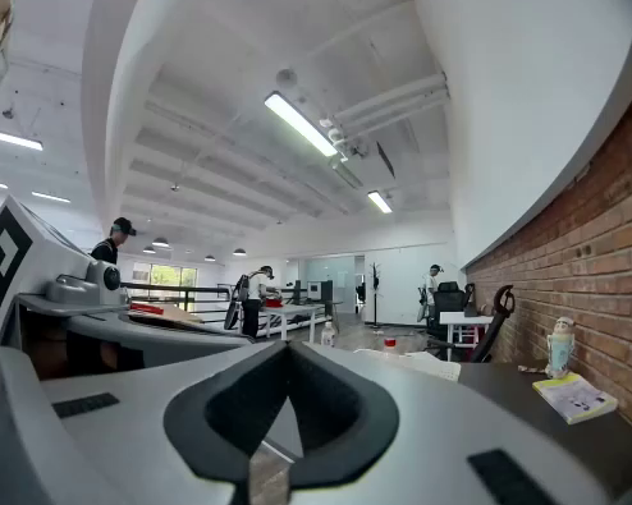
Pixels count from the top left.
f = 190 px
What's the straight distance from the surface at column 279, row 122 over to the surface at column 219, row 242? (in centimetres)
452.4 cm
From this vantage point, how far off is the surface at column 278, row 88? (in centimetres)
186.9 cm
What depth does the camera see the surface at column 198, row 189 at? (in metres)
4.234 m
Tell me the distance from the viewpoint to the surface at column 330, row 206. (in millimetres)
5476 mm
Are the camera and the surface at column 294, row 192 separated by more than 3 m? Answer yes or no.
yes
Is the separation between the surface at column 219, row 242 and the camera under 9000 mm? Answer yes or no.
yes
